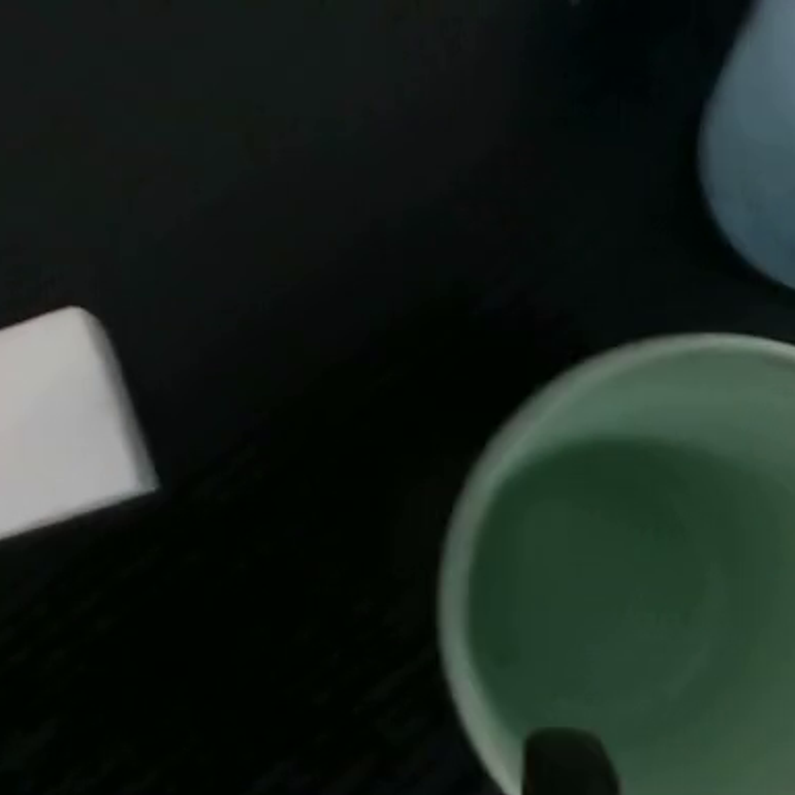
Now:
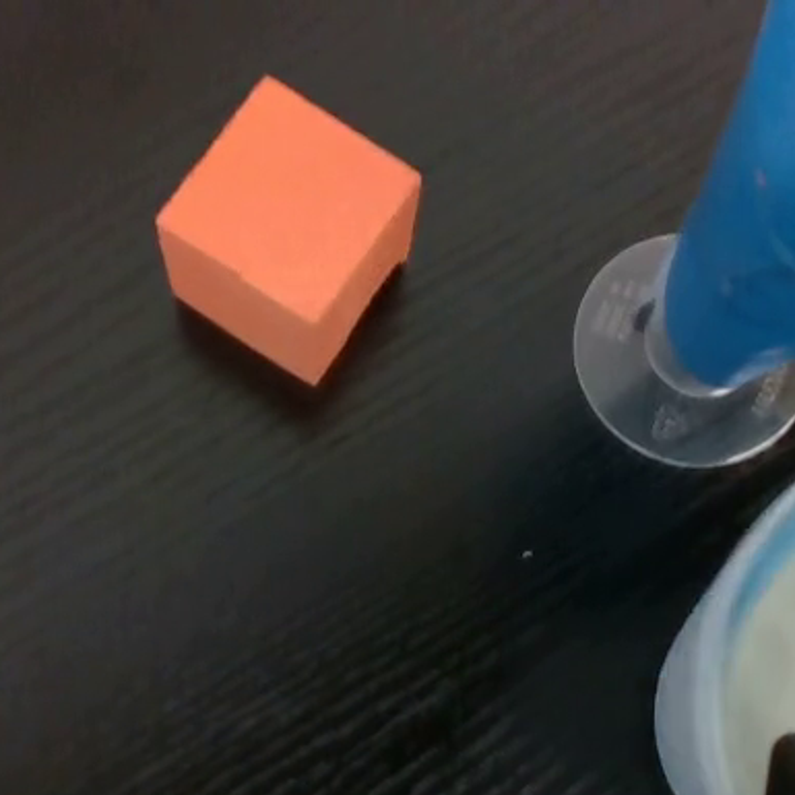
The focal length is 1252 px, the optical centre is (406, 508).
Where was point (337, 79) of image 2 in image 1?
out of view
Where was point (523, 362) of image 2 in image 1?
out of view
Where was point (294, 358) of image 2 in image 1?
out of view
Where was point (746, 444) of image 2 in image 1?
out of view
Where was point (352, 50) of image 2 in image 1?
out of view
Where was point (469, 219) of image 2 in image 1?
out of view
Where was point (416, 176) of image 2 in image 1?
out of view
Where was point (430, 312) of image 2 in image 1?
out of view
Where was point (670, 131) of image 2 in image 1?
out of view
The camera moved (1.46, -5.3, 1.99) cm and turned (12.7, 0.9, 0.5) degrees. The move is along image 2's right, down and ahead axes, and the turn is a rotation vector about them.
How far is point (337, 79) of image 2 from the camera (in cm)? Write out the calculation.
Match in image 1: out of view, so can't triangulate
Depth ~ 30.5 cm
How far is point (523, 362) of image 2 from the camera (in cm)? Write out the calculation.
Match in image 1: out of view, so can't triangulate
Depth ~ 28.8 cm
